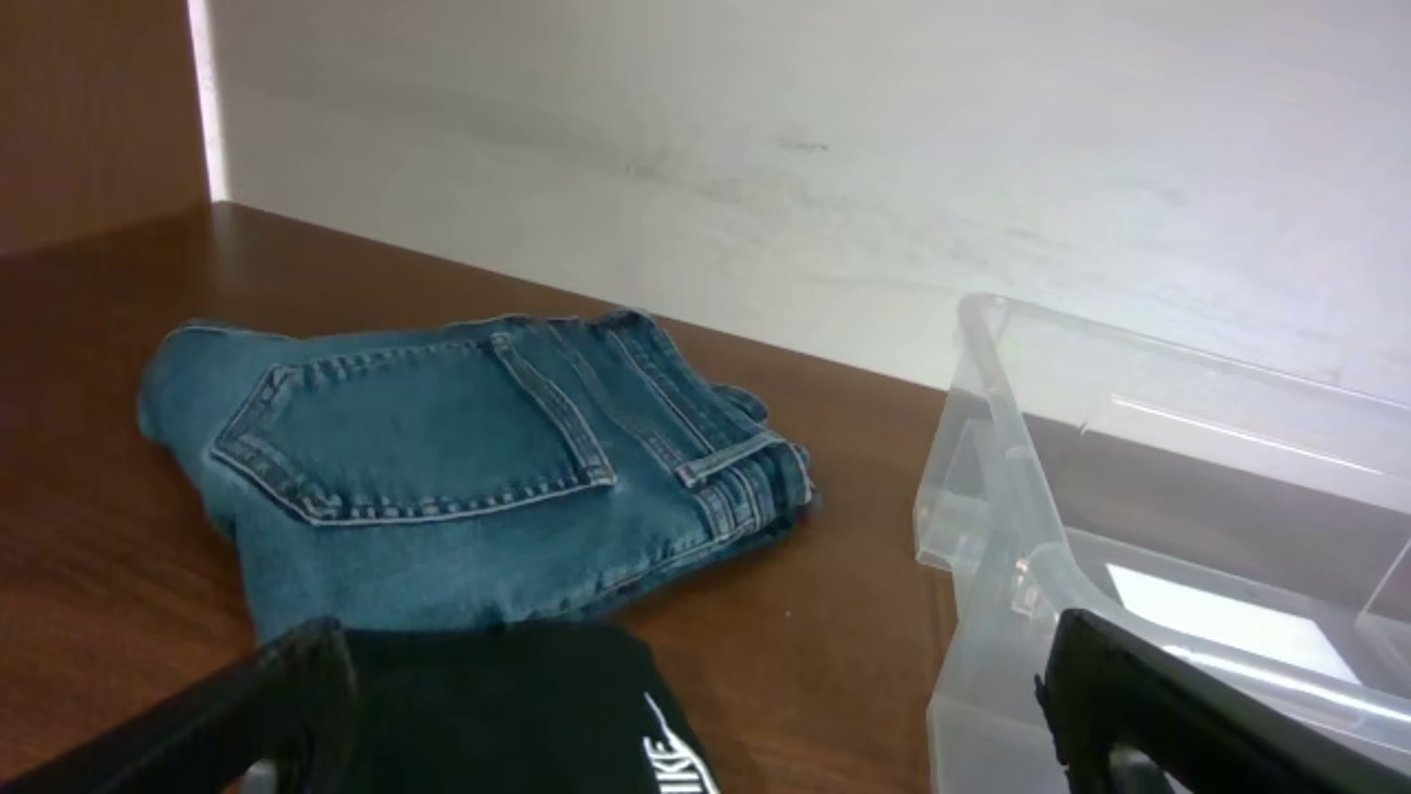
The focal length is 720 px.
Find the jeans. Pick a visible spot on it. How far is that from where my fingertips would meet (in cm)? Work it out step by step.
Where the fingertips would meet: at (701, 652), depth ≈ 9.5 cm
Jeans: at (468, 475), depth ≈ 31.1 cm
Forward = object depth - fingertip depth = 31.1 - 9.5 = 21.6 cm
Right of the fingertips ≈ -10.3 cm
Down from the fingertips ≈ -0.1 cm
Straight-line distance = sqrt(forward^2 + right^2 + down^2) = sqrt(21.6^2 + (-10.3)^2 + (-0.1)^2) = 23.9 cm
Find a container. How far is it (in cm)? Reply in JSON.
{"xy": [1162, 486], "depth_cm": 44.7}
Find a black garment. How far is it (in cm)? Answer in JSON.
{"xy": [516, 709], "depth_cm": 24.4}
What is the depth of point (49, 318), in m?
0.454
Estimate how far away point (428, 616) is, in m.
0.263
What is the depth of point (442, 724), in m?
0.233
